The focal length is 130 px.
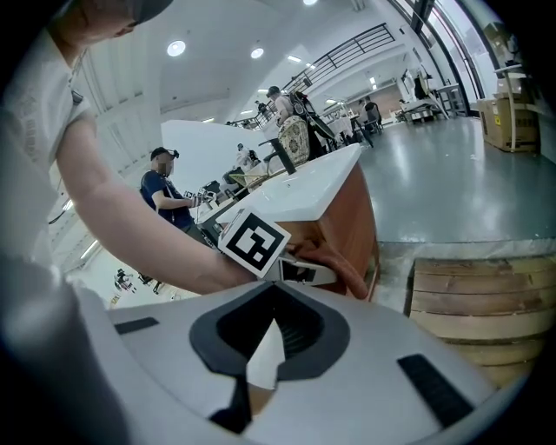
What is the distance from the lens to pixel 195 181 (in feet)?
10.07

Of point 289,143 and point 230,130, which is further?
point 230,130

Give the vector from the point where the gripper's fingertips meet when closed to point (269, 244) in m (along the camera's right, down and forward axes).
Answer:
(-0.001, -0.025, 0.046)

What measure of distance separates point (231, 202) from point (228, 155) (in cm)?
322.6

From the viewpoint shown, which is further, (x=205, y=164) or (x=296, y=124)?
(x=205, y=164)

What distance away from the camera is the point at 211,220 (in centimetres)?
119.7

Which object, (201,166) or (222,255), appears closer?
(222,255)

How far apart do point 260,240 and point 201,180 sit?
3768mm

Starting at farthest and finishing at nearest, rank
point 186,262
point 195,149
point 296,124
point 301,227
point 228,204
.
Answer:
1. point 195,149
2. point 228,204
3. point 296,124
4. point 301,227
5. point 186,262

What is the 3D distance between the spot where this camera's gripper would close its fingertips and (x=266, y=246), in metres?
0.05

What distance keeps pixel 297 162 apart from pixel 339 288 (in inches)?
34.75

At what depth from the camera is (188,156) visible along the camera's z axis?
298.3 centimetres

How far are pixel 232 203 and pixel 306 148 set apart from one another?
0.88 meters

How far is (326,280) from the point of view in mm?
189

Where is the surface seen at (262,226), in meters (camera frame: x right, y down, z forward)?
(-0.016, 0.007, 0.154)

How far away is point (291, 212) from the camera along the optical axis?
0.754 ft

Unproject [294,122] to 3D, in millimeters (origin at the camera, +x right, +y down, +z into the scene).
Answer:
(112, -633, 737)

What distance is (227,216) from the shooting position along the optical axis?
1.948 ft

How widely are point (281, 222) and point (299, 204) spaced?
0.07 meters

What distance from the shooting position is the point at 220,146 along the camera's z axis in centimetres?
359.5

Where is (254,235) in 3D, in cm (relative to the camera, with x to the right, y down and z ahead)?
(-2.5, 1.8, 15.1)

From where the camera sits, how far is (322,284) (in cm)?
19.2

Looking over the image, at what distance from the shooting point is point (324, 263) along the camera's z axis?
199 millimetres

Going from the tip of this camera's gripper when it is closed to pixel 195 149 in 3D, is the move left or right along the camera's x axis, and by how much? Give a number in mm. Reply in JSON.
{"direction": "left", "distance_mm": 2277}

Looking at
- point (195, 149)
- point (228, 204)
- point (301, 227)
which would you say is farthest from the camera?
point (195, 149)

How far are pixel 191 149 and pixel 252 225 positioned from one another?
4204mm
